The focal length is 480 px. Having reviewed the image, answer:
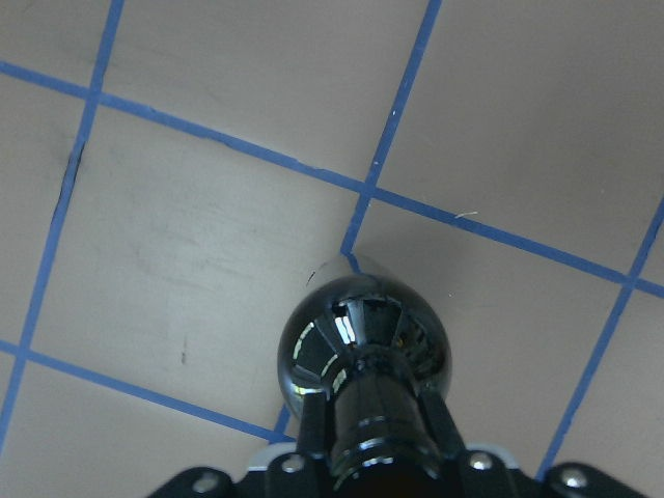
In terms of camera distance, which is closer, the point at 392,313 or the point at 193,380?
the point at 392,313

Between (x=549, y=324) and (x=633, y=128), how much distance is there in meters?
0.179

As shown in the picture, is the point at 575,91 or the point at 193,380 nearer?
the point at 575,91

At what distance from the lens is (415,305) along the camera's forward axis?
0.615 feet

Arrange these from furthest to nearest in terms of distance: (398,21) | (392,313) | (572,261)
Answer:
1. (572,261)
2. (398,21)
3. (392,313)

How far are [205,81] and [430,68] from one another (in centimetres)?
18.5

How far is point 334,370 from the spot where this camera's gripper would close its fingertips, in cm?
2.1

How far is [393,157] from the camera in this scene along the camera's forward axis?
0.403m

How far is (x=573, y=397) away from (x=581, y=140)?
0.744 ft

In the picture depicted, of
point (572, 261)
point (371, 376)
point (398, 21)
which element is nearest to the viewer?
point (371, 376)

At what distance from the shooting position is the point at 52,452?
0.444m

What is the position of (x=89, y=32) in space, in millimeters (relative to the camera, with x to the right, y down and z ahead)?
(-202, -177, 391)

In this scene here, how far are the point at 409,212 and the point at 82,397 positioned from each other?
1.111 feet

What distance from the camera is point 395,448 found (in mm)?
108

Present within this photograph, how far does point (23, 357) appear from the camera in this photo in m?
0.431

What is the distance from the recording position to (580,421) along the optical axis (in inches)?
17.07

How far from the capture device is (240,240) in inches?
16.31

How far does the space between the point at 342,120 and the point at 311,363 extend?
10.58 inches

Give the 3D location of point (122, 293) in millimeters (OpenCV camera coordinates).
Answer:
(-188, 39, 422)

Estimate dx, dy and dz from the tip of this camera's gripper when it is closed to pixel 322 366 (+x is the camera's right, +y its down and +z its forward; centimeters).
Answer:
(-1.7, -1.6, 1.2)

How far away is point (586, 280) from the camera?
0.416m

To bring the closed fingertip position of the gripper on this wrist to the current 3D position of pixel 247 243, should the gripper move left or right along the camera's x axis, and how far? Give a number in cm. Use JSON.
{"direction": "left", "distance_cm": 8.9}

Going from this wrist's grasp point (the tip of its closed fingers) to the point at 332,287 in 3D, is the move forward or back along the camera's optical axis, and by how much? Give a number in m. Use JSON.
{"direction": "forward", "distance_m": 0.032}

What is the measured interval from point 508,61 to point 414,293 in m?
0.282

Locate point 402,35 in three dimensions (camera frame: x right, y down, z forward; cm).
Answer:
(5.3, -17.3, 38.9)

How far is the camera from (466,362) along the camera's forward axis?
0.427 metres
